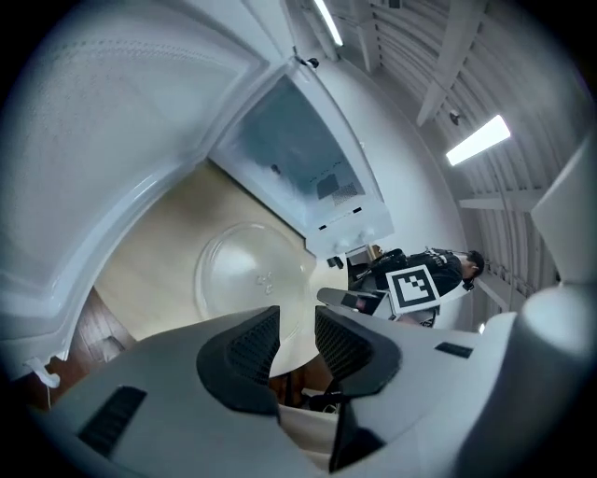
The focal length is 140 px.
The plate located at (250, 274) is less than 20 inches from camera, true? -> yes
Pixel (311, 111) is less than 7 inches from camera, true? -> no
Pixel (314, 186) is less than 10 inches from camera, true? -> no
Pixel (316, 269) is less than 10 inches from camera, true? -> no
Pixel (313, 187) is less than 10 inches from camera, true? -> no
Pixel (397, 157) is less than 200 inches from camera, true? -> yes
